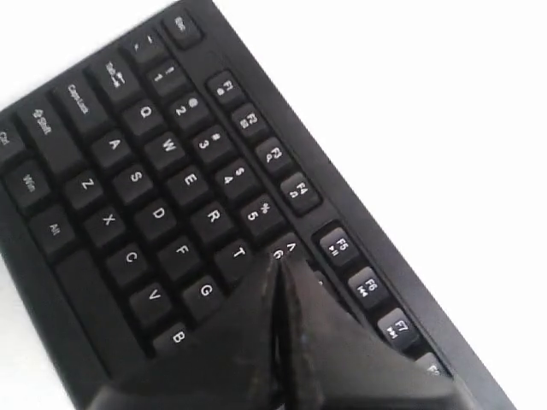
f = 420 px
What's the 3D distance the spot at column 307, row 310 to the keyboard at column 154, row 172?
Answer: 11.7cm
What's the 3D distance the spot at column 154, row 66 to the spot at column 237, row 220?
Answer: 8.0cm
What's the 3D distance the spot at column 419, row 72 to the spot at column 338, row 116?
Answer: 4.5cm
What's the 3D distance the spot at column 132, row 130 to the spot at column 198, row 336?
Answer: 13.2cm
